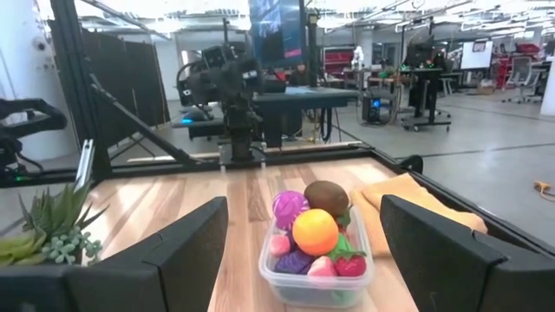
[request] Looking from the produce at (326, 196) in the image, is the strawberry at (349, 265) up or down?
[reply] Down
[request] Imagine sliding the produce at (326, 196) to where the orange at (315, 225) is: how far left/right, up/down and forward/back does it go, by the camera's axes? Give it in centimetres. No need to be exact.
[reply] Left 2 cm, down 3 cm and back 5 cm
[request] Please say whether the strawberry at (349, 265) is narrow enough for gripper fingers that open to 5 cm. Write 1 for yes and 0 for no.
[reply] 1
